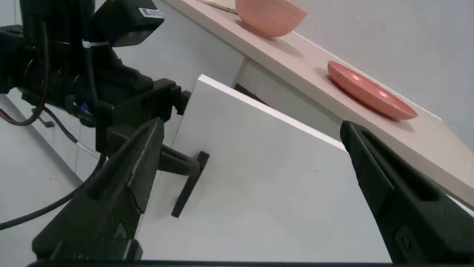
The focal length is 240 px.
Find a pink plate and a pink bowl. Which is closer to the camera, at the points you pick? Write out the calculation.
Pink plate: at (354, 84), depth ≈ 38.6 cm
Pink bowl: at (272, 17), depth ≈ 42.8 cm
Compare the depths: 38.6 < 42.8
Answer: pink plate
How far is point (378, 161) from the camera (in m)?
0.092
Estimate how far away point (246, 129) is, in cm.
26.0
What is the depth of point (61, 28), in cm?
20.8
